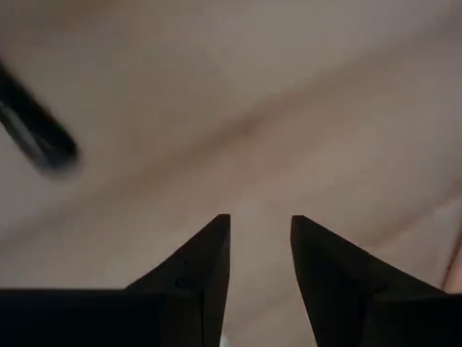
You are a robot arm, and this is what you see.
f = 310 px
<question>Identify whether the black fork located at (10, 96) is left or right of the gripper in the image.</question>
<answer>left</answer>
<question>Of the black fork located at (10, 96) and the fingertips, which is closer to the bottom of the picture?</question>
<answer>the fingertips</answer>
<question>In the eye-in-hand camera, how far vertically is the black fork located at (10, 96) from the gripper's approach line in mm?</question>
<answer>up: 43 mm</answer>
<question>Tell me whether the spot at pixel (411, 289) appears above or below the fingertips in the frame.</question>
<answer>below</answer>
